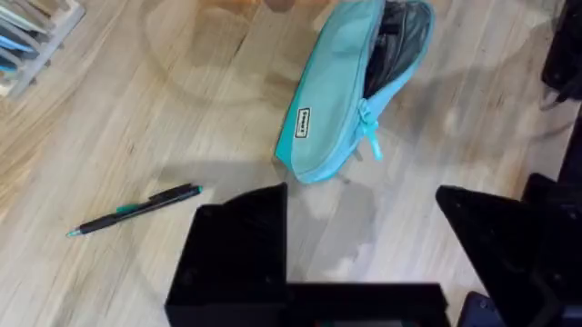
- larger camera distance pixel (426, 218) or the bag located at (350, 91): pixel (426, 218)
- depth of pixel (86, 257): 352mm
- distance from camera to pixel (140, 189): 367mm
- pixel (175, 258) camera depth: 365mm
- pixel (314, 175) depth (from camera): 337mm
